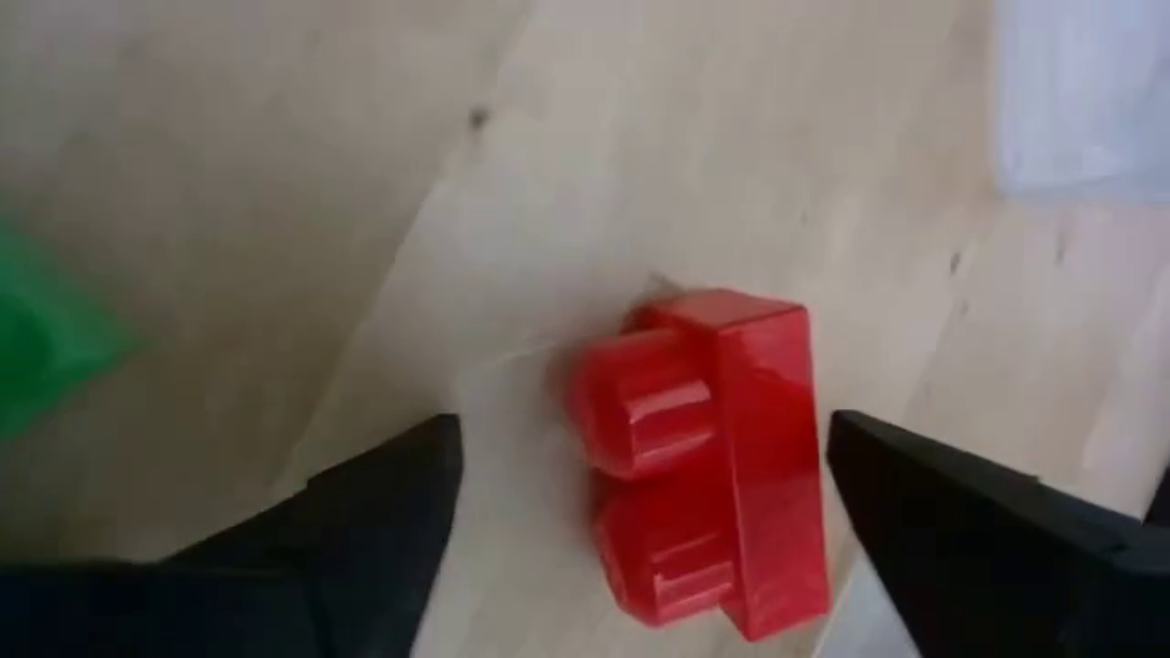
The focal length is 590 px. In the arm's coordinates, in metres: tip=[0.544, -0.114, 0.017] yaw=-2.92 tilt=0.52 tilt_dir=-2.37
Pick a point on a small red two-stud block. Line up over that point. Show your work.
Small red two-stud block: pixel (704, 465)
Where the gripper would land: (647, 430)
Gap right in the image ~ 0.009 m
Gap up in the image ~ -0.006 m
Image right, in the arm's axes = (cos(yaw), sin(yaw)) = (cos(-2.92), sin(-2.92)) = (-0.976, -0.220)
Image up, in the arm's axes = (-sin(yaw), cos(yaw)) = (0.220, -0.976)
Move = gap right * image right + gap up * image up = 0.009 * (-0.976, -0.220) + (-0.006) * (0.220, -0.976) = (-0.010, 0.004) m
Goal = tip + move = (0.544, -0.114) + (-0.010, 0.004) = (0.534, -0.110) m
Distance to move = sqrt((-0.010)**2 + 0.004**2) = 0.011 m
Lined up already (within 0.02 m)? 0.011 < 0.02, so yes
